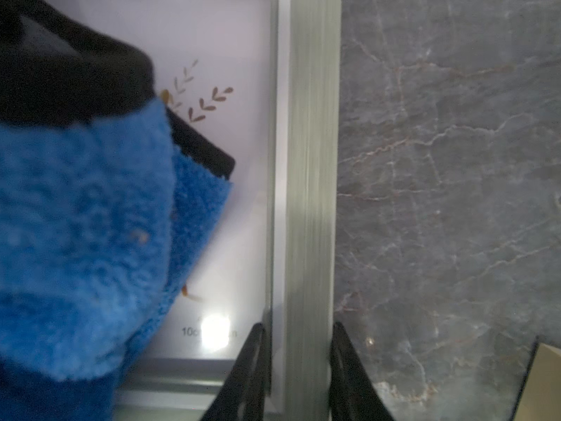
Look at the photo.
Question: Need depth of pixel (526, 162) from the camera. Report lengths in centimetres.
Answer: about 9.5 centimetres

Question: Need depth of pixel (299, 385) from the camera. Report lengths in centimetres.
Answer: about 8.4 centimetres

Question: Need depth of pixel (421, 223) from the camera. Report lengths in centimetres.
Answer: about 9.9 centimetres

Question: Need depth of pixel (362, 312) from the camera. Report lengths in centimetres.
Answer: about 10.3 centimetres

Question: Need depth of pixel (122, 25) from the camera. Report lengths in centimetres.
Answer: about 10.4 centimetres

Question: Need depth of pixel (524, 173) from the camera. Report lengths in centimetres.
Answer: about 9.5 centimetres

